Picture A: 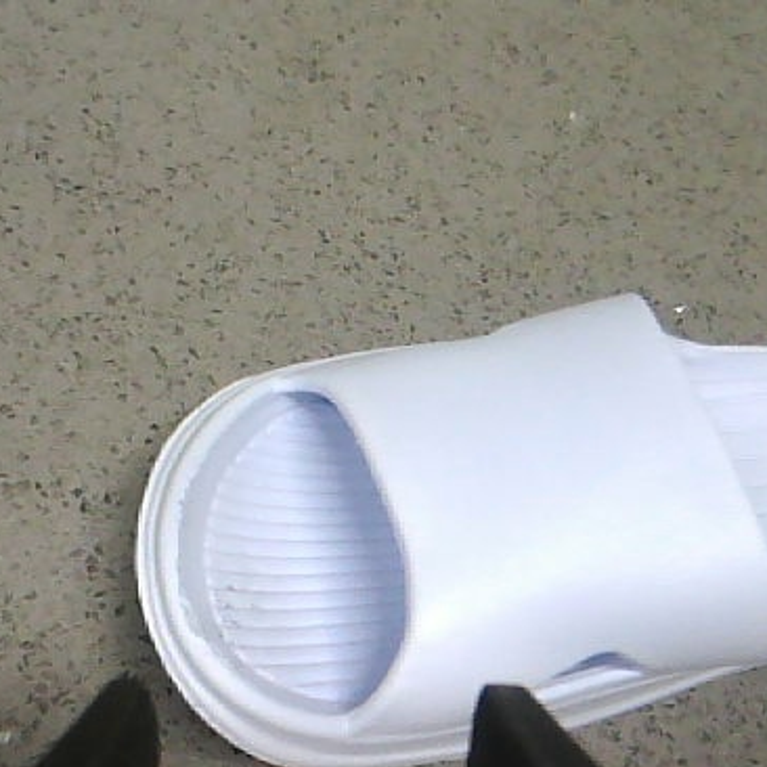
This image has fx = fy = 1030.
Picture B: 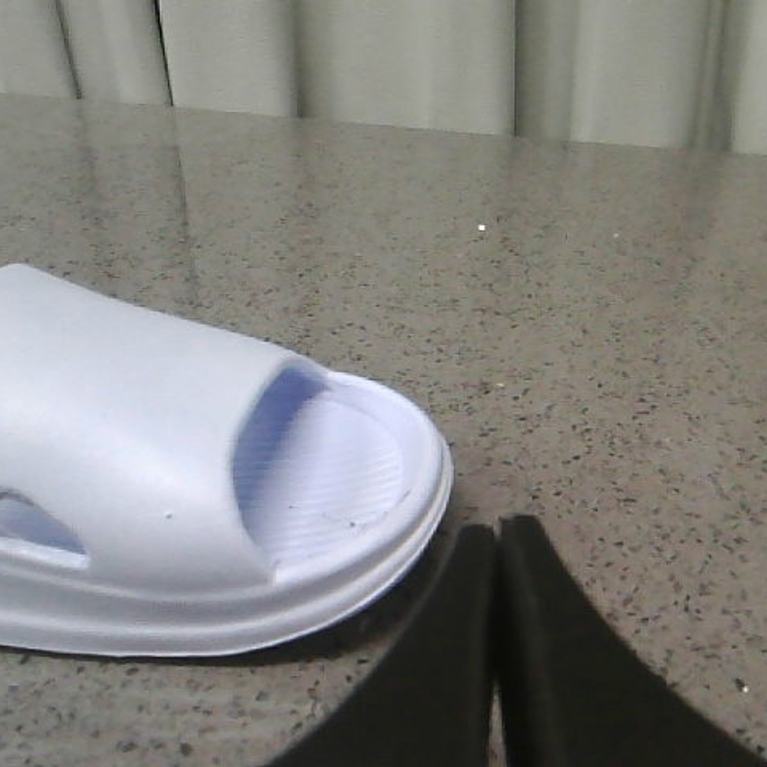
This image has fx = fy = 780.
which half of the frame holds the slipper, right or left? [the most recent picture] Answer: left
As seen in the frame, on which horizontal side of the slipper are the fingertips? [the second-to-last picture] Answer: left
